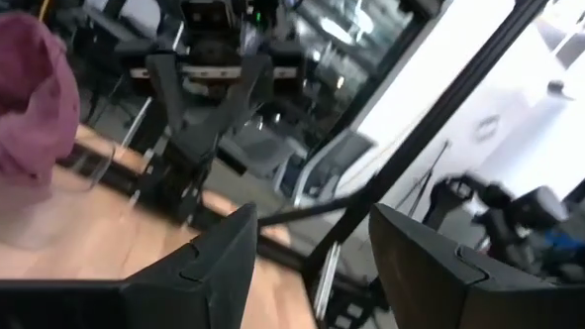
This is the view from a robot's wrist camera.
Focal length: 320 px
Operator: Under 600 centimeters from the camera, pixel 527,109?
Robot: Yes.
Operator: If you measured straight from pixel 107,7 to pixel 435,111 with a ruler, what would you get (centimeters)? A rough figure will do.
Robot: ~131 centimeters.
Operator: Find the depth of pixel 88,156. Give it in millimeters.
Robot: ~623 millimeters.
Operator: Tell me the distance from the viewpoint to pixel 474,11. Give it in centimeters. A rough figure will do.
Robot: ~265 centimeters.
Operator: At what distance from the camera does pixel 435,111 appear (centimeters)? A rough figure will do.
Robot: ~64 centimeters.
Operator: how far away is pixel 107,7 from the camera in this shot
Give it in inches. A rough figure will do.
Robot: ~50 inches.
